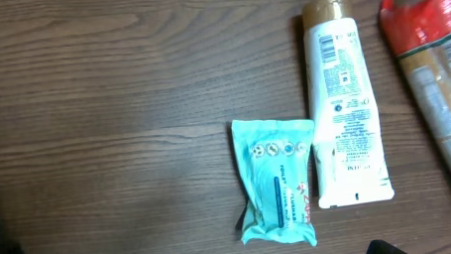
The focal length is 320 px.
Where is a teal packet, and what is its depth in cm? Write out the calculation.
Pixel: (272, 142)
Opposite edges: (272, 120), (275, 241)
Span in the image = √((275 - 272)² + (241 - 120)²) = 121 px
True span ≈ 12.1 cm
Depth = focal length · true span / span in the image = 320 · 12.1 / 121 = 32.0 cm
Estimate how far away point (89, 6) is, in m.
0.329
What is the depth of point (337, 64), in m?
0.317
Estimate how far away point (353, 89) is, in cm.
31.3
